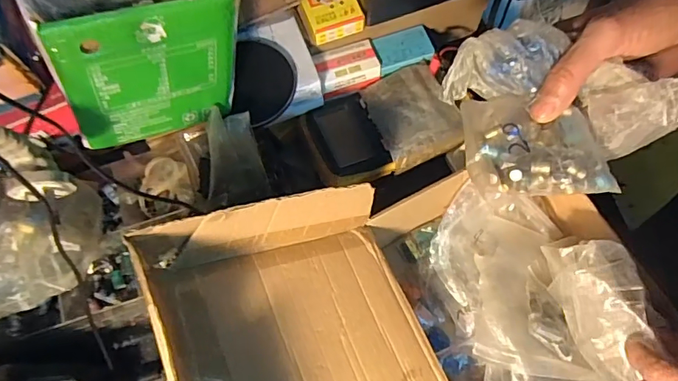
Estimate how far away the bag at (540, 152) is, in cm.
32.4
